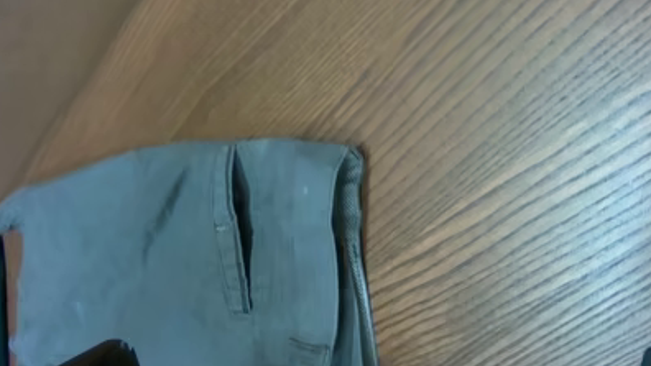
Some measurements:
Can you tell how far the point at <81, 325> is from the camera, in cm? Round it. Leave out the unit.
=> 58
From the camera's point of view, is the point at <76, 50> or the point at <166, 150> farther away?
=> point at <76, 50>
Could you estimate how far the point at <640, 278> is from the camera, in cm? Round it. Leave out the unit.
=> 25
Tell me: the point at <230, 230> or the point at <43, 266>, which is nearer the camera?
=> point at <230, 230>
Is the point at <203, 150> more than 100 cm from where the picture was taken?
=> Nope.
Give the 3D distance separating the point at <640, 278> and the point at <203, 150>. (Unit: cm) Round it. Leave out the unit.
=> 35
